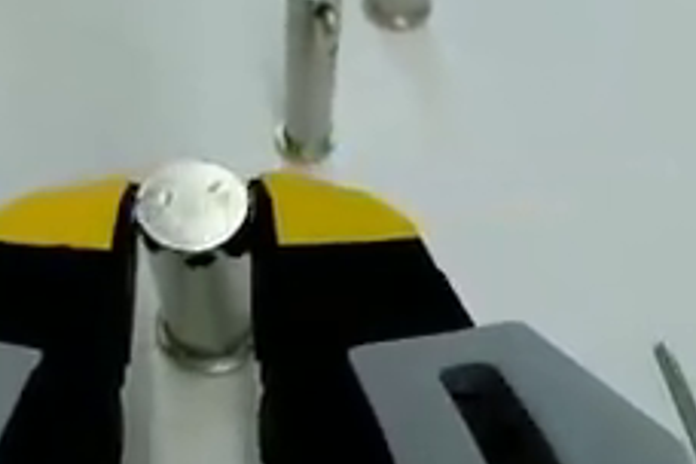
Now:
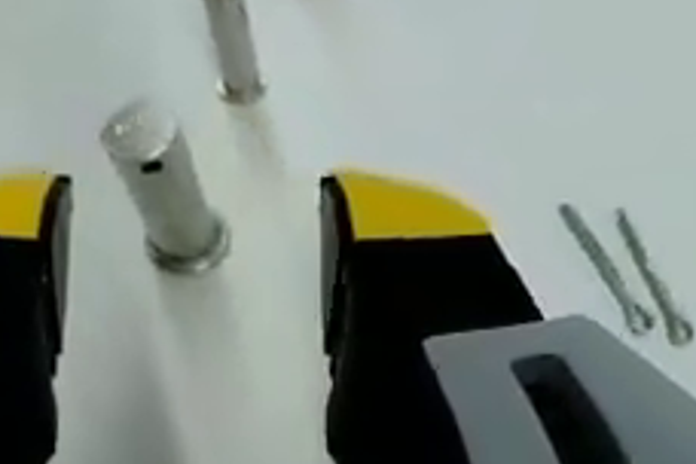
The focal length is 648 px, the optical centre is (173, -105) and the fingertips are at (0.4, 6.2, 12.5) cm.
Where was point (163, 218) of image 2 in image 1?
[192, 311]
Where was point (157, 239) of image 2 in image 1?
[175, 327]
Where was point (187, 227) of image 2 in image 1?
[219, 323]
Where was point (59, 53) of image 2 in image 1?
[91, 55]
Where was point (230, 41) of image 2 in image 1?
[309, 83]
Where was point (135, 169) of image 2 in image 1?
[177, 260]
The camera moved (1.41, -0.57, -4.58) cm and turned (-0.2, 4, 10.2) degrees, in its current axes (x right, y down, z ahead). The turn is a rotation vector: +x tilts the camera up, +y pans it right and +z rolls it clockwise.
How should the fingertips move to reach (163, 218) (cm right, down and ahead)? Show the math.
In image 1: (192, 311)
Lens distortion: too large to triangulate
Estimated depth ≈ 15.8 cm
Right of the camera ≈ -0.3 cm
Down from the camera ≈ 8.6 cm
From the fingertips = (right, down, depth) - fingertips = (-0.3, 8.6, 15.8) - (0.4, 6.2, 12.5) = (-0.7, 2.4, 3.3) cm
Between the fingers? no
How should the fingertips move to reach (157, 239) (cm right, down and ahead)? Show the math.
In image 1: (175, 327)
Lens distortion: too large to triangulate
Estimated depth ≈ 16.8 cm
Right of the camera ≈ -0.5 cm
Down from the camera ≈ 9.9 cm
From the fingertips = (right, down, depth) - fingertips = (-0.5, 9.9, 16.8) - (0.4, 6.2, 12.5) = (-0.9, 3.7, 4.3) cm
Between the fingers? no
